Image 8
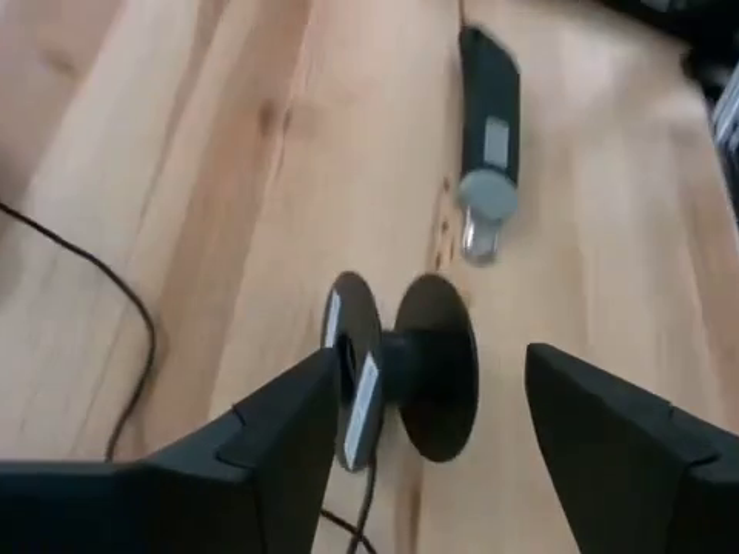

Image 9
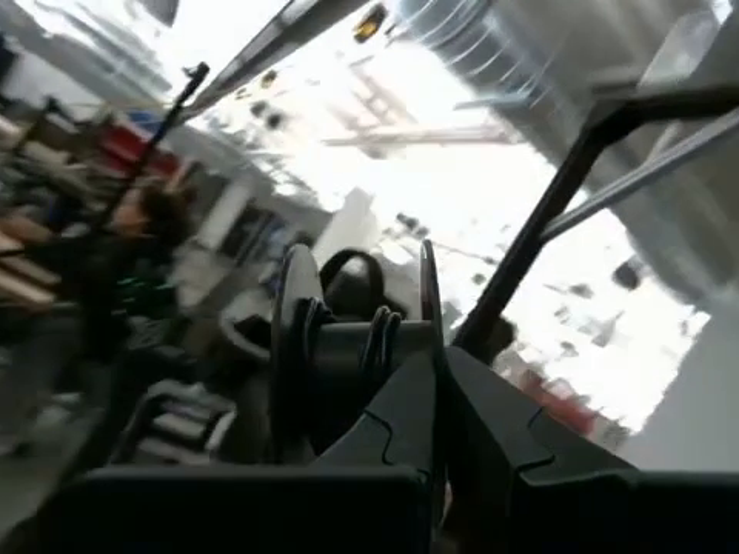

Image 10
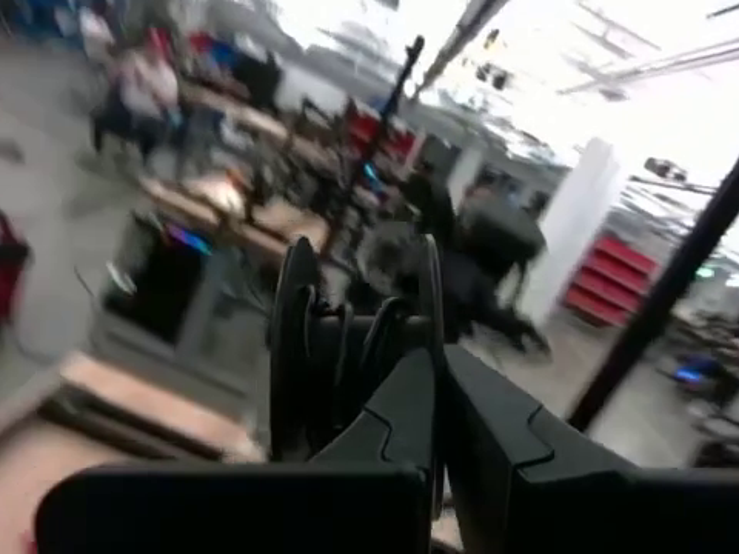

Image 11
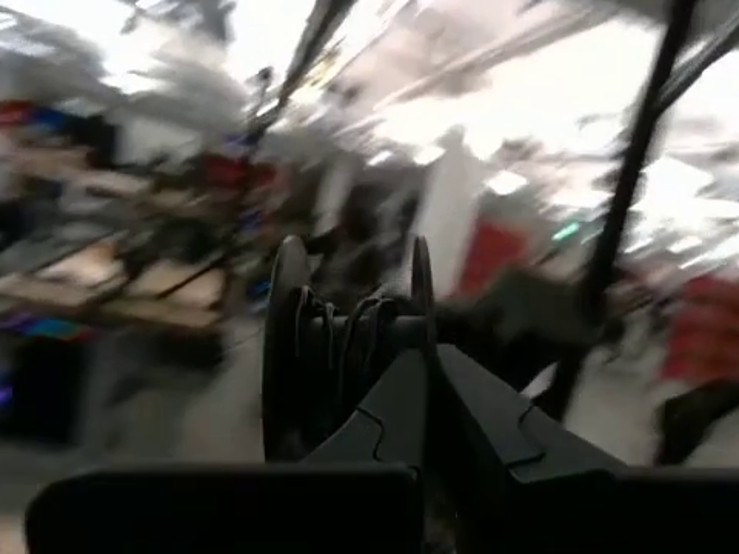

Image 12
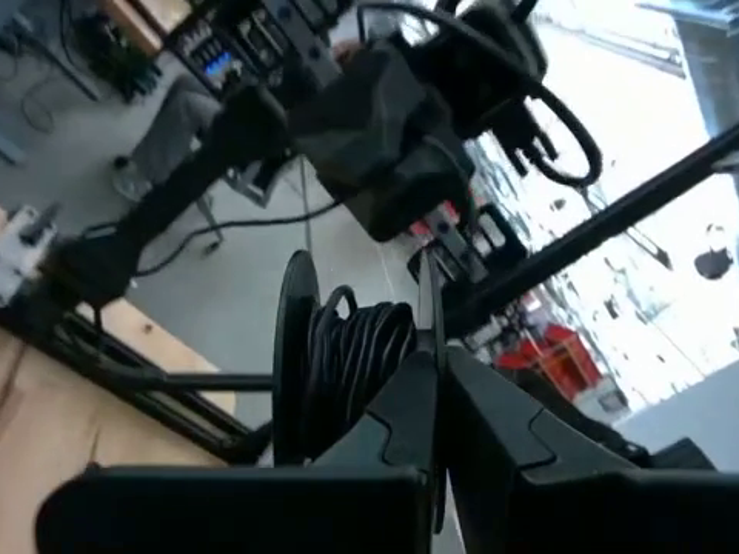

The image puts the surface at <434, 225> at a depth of ten inches.
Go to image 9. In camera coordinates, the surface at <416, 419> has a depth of three inches.
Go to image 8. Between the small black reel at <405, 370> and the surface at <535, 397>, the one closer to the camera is the surface at <535, 397>.
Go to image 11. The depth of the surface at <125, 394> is one hundred eight inches.
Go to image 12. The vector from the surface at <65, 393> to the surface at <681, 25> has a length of one hundred twenty-one inches.
